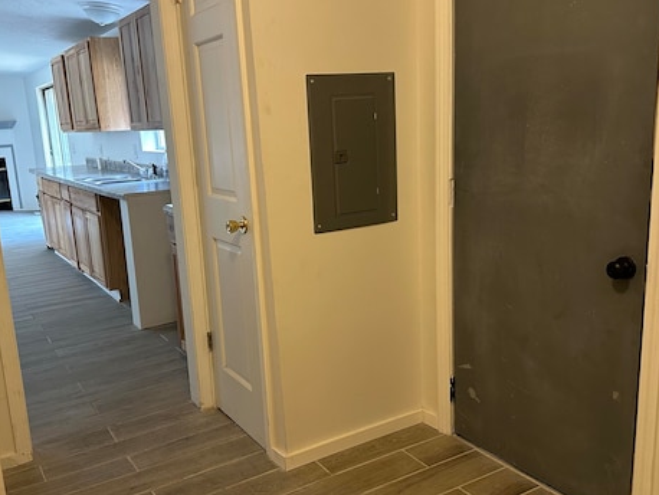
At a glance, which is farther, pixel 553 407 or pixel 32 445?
pixel 32 445

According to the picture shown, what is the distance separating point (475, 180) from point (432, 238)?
340mm

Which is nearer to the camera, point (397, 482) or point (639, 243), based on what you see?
point (639, 243)

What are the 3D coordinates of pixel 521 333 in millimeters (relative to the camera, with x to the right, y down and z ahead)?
(681, 305, 2265)

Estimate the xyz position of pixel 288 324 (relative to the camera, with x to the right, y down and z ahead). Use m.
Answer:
(-0.16, 0.29, 2.38)

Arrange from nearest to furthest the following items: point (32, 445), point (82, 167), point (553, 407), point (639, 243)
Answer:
point (639, 243), point (553, 407), point (32, 445), point (82, 167)

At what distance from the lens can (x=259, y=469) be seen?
247 centimetres

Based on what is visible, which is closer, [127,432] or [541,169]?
[541,169]

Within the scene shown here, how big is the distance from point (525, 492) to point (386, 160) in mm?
1329

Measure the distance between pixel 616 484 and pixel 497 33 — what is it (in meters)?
1.52

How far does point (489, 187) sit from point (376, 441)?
116 cm

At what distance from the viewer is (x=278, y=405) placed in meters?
2.45

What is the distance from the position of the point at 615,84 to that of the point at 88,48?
16.4 feet

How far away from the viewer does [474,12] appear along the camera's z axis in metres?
2.22

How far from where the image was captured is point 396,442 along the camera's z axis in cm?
264

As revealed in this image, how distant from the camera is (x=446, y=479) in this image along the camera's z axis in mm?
2370

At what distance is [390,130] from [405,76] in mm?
215

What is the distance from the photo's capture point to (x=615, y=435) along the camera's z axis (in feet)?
6.60

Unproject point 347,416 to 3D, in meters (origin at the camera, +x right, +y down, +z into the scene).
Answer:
(0.07, 0.70, 2.60)

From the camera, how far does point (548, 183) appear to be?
6.79 feet

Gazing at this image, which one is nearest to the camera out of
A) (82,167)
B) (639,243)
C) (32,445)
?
(639,243)

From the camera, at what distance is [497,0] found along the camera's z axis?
6.98 feet

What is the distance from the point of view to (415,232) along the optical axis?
263cm
